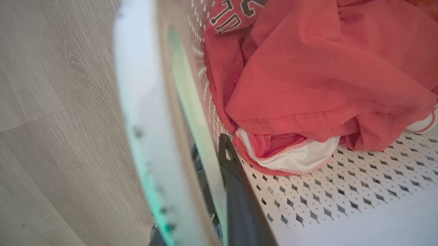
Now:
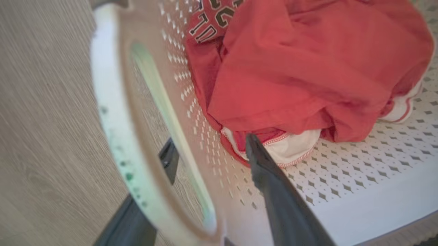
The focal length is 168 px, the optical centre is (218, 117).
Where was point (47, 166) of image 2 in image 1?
[86, 56]
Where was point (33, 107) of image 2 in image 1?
[85, 11]
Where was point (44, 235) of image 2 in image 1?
[72, 117]
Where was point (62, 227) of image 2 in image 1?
[87, 109]
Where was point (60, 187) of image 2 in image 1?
[92, 74]
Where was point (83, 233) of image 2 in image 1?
[102, 117]
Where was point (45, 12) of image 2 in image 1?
out of view
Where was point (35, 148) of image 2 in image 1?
[81, 41]
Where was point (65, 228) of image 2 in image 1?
[89, 111]
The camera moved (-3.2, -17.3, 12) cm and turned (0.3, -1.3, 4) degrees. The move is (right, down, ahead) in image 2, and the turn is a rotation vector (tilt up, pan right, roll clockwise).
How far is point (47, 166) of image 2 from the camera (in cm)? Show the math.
In image 1: (86, 56)
Lens distortion: too large to triangulate
Depth by eye: about 22.1 cm
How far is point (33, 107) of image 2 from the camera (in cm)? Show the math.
In image 1: (85, 11)
Lens distortion: too large to triangulate
Depth by eye: about 19.8 cm
